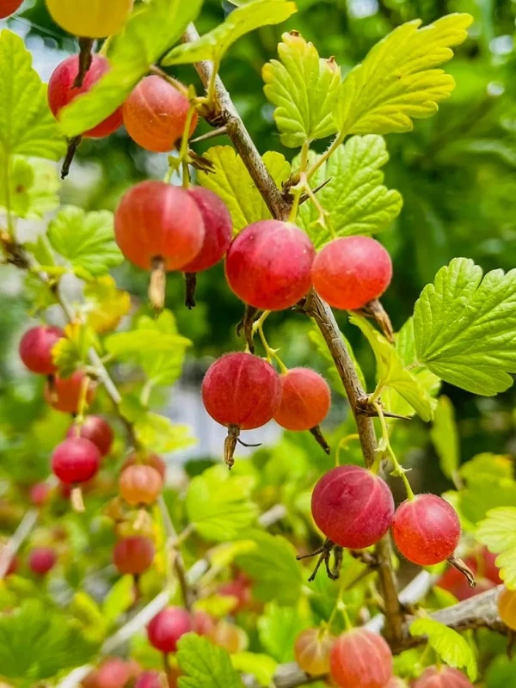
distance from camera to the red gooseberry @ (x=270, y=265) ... 0.174m
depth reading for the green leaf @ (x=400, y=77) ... 0.195m
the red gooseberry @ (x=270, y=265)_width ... 0.017m
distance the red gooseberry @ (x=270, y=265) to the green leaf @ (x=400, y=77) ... 0.052m
